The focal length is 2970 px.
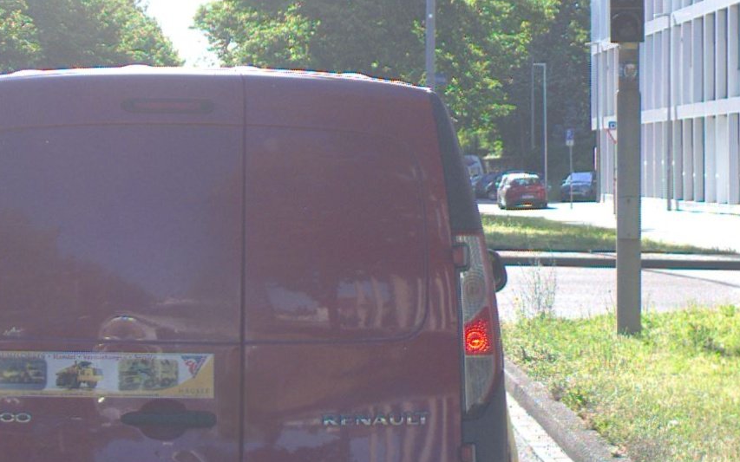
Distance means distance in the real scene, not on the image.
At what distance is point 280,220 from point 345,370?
1.35 ft

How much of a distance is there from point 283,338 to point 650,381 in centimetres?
1107

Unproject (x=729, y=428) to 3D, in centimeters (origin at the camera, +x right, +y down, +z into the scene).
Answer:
(188, 103, 1561)

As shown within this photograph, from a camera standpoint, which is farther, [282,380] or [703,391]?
[703,391]

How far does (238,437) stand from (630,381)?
11.1 m

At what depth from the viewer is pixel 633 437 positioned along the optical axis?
15344 millimetres

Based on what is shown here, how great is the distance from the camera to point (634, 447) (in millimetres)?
15173

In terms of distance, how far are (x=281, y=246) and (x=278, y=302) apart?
15 cm

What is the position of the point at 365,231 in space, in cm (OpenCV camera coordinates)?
(-1, 0, 750)

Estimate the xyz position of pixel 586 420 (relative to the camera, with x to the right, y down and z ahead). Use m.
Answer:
(1.22, 1.06, 16.81)

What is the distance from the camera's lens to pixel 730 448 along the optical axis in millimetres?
14547

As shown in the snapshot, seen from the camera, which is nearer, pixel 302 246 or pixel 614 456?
pixel 302 246

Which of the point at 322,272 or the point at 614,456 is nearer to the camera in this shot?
the point at 322,272

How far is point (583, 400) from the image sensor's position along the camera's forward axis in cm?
1791

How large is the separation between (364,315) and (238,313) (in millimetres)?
322

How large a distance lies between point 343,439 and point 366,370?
0.59ft

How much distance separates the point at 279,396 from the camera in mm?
7448

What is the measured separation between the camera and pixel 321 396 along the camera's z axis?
24.4 ft

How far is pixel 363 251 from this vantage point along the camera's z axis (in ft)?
24.6

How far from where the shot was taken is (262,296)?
745 centimetres

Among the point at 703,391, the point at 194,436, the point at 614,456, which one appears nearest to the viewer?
the point at 194,436

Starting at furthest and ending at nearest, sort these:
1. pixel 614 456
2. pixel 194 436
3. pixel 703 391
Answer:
pixel 703 391
pixel 614 456
pixel 194 436

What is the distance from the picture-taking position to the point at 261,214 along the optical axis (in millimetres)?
7500
